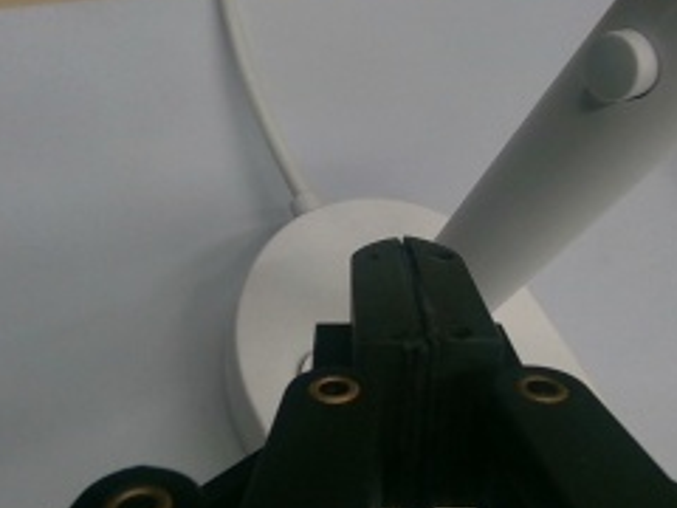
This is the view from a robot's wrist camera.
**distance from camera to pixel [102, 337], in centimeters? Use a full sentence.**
Pixel [102, 337] lies at roughly 19.0 cm from the camera.

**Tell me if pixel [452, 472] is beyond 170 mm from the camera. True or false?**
false

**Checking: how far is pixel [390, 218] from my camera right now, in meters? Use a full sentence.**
Pixel [390, 218] lies at roughly 0.200 m from the camera.

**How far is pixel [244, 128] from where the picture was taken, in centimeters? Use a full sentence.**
Pixel [244, 128] lies at roughly 24.3 cm from the camera.

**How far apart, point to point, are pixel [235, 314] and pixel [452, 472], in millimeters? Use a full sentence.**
Measured point to point, pixel [235, 314] and pixel [452, 472] are 103 mm apart.

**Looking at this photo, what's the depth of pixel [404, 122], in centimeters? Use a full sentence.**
In this image, the depth of pixel [404, 122] is roughly 26.9 cm.

